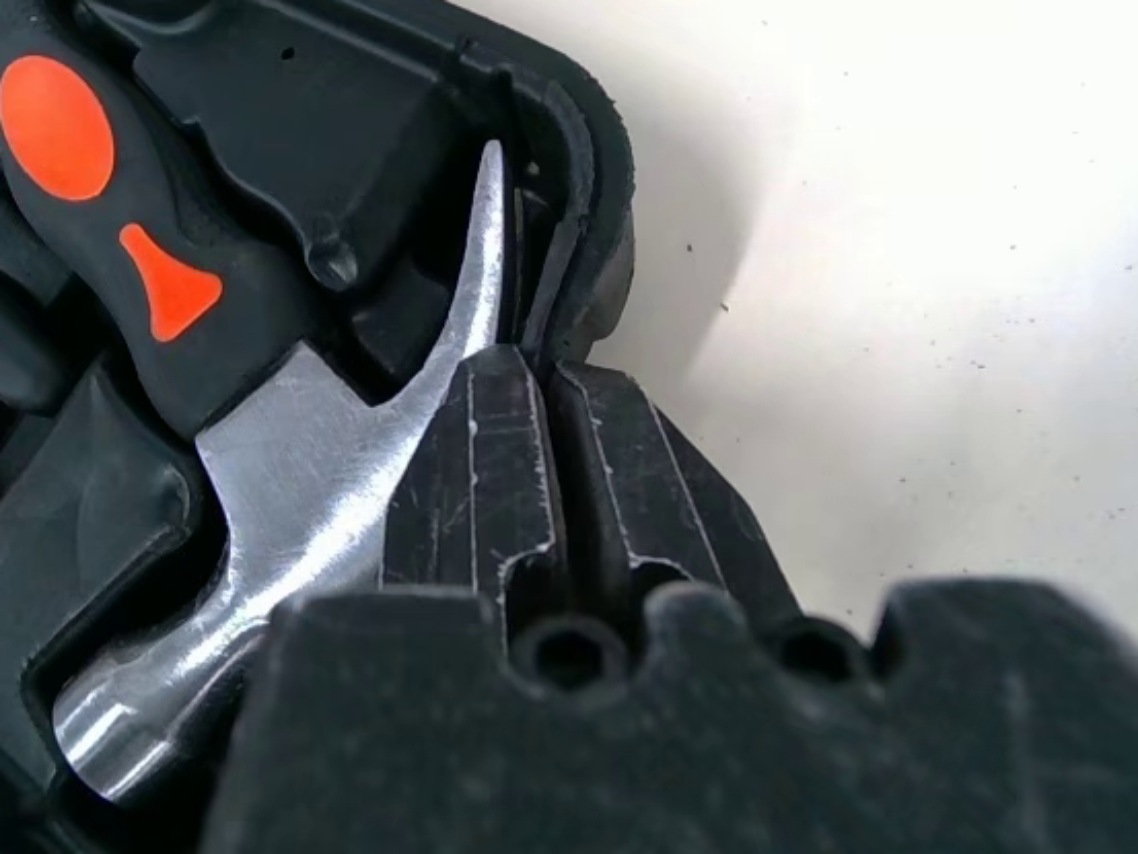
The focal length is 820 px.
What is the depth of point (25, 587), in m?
0.121
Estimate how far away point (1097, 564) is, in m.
0.104
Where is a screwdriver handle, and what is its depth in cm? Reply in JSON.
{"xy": [208, 303], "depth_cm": 12.2}
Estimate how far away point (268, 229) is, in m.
0.131
